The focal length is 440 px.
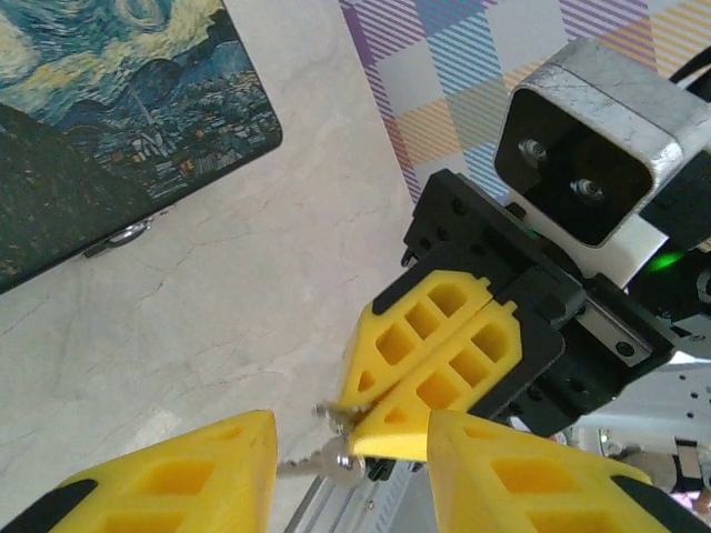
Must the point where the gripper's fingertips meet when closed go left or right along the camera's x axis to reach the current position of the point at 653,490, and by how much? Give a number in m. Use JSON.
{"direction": "right", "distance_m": 0.041}

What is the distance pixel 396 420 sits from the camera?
0.130 meters

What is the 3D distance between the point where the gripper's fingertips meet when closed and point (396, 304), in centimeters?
5.8

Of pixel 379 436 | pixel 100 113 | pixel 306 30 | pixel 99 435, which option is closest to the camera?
pixel 379 436

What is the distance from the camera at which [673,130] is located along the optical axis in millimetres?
96

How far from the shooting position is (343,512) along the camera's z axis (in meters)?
0.441

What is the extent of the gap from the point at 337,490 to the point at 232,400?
16.7 centimetres

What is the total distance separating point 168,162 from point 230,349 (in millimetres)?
173

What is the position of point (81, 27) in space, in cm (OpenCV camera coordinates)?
(-12.9, -11.6, 20.9)

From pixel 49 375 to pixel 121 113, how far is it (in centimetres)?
15.5

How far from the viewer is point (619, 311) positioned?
0.149 m

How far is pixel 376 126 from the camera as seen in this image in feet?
2.067

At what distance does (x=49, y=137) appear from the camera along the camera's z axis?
0.621 ft

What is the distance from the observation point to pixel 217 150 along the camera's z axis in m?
0.266

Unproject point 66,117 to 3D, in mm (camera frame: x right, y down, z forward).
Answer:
(-129, -69, 196)

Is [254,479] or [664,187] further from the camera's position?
[664,187]

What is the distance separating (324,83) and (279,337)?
0.322 meters

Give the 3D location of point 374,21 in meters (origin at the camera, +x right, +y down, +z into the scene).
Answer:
(0.039, -0.377, 0.663)

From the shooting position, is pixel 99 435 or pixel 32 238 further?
pixel 99 435

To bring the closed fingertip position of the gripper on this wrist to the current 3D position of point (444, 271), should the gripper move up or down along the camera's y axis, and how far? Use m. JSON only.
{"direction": "up", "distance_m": 0.034}

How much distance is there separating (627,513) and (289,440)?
37.5 cm

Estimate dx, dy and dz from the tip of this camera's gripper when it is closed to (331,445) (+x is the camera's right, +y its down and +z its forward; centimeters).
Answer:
(-0.6, 2.2, 4.7)

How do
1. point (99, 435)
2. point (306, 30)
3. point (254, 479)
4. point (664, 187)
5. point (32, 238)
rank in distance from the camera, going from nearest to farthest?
point (254, 479)
point (664, 187)
point (32, 238)
point (99, 435)
point (306, 30)

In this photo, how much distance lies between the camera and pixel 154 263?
0.314 meters

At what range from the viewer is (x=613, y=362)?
0.509ft

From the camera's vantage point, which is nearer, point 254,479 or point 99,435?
point 254,479

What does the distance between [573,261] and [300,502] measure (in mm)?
344
